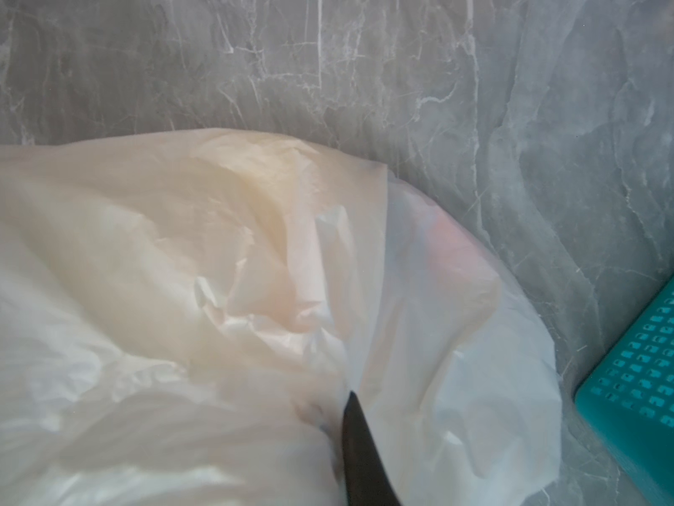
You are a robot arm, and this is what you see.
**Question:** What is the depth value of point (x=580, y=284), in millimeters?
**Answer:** 276 mm

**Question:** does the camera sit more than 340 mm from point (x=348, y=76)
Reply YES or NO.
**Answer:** NO

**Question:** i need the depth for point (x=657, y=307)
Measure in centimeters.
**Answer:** 27.7 cm

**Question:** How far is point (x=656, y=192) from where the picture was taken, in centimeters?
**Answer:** 28.6 cm

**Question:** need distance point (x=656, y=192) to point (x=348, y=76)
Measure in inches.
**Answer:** 12.8 in

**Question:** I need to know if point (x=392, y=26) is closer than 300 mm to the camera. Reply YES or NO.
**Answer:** YES

